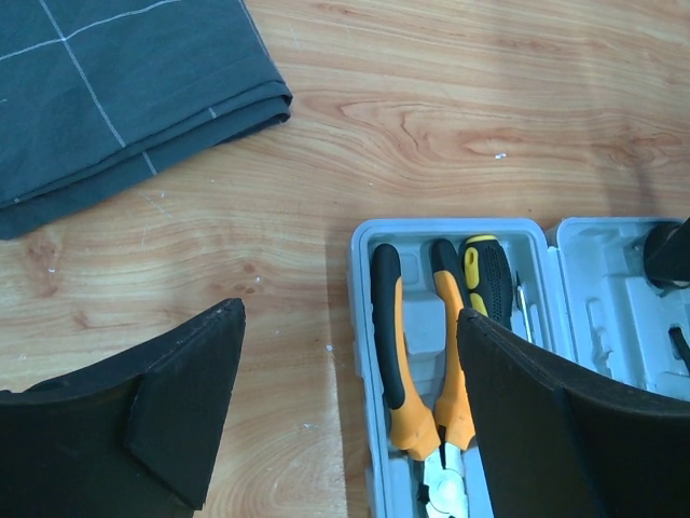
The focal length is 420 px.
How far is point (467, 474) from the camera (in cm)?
20.8
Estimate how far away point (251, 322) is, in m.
0.21
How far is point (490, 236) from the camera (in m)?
0.23
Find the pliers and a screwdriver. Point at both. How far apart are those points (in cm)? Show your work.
Pliers: pixel (435, 439), depth ≈ 20.1 cm
Screwdriver: pixel (485, 261), depth ≈ 22.6 cm
Offset across the image ≈ 9.1 cm
Depth offset = 22.6 − 20.1 = 2.5 cm
Straight-line distance = √(offset across the image² + depth offset²) = √(9.1² + 2.5²) = 9.4 cm
